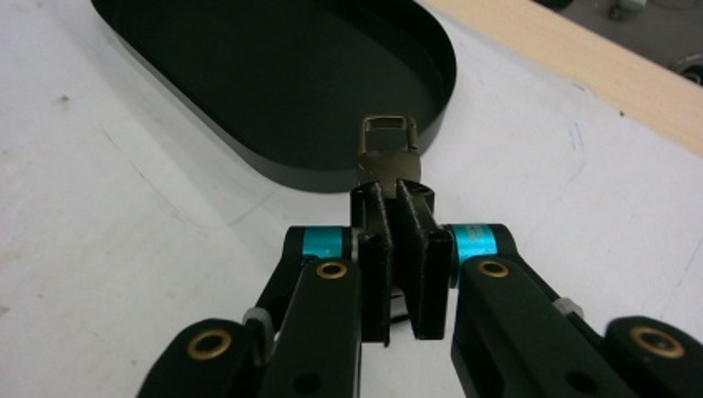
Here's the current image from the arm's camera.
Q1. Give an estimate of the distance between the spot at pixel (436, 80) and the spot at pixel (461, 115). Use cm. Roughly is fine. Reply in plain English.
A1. Straight-line distance, the spot at pixel (436, 80) to the spot at pixel (461, 115): 3 cm.

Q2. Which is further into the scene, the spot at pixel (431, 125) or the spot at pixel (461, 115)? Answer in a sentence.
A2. Of the pair the spot at pixel (431, 125) and the spot at pixel (461, 115), the one farther out is the spot at pixel (461, 115).

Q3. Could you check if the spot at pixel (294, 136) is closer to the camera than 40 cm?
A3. yep

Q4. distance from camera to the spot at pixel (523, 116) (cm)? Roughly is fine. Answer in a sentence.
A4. The depth at the spot at pixel (523, 116) is 23 cm.

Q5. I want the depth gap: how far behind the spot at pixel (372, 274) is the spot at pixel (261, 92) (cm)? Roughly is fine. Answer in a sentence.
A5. Along the optical axis, the spot at pixel (261, 92) is offset behind the spot at pixel (372, 274) by 17 cm.

